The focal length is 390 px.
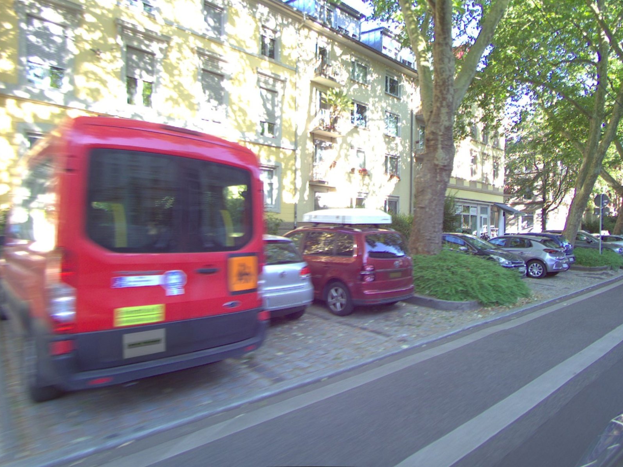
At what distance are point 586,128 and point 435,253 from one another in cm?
1841

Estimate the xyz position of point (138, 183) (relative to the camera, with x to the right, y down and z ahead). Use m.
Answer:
(-1.42, -0.40, 3.18)

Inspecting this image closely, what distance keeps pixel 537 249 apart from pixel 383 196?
42.9ft

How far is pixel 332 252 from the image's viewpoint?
7593 mm

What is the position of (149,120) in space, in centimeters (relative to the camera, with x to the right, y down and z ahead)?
(-139, -94, 331)

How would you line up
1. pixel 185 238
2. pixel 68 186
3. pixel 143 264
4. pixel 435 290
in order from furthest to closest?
1. pixel 435 290
2. pixel 185 238
3. pixel 143 264
4. pixel 68 186

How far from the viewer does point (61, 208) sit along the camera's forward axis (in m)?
2.92

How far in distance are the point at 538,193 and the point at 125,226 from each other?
55.1 m

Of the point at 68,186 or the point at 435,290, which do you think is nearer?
the point at 68,186

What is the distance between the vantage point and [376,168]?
2537cm

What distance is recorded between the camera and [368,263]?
6.81m

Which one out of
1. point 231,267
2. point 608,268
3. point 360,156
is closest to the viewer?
point 231,267

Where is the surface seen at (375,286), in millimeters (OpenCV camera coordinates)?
(1161, 924, 6972)

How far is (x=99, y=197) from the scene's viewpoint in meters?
2.99

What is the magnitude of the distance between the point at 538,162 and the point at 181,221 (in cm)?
5112

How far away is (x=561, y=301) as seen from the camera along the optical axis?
914cm

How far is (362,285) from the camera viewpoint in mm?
6963

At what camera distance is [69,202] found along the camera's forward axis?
2931 mm

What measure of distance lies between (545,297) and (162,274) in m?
9.51

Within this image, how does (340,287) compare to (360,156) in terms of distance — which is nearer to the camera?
(340,287)

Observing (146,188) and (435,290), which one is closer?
(146,188)

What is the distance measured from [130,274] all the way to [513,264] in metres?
9.99

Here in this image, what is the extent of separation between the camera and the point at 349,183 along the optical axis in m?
23.6
